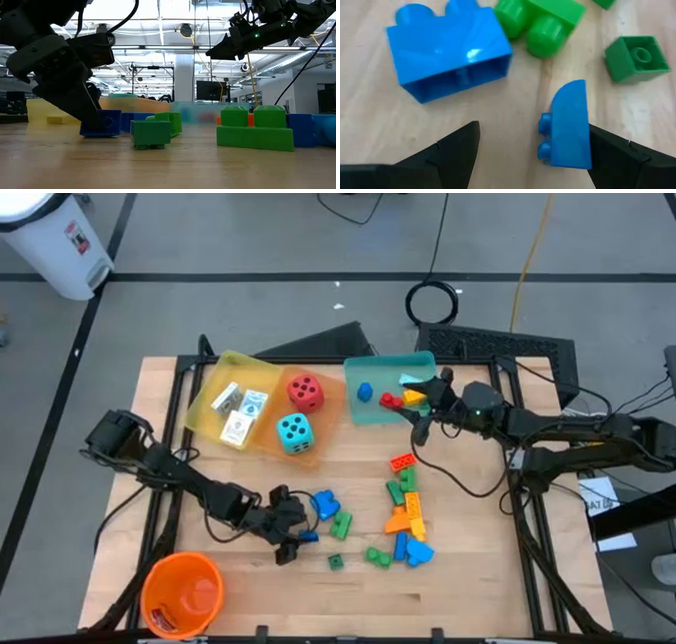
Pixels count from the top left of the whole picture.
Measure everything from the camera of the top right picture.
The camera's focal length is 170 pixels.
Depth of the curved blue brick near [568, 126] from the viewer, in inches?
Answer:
~3.3 in.
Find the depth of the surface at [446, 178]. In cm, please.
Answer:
~6.4 cm.
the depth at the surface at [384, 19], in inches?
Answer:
~5.3 in.
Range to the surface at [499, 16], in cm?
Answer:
~11.9 cm.
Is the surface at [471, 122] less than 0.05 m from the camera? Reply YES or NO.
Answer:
NO.
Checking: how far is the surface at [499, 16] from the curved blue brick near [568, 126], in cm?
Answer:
~8.7 cm.
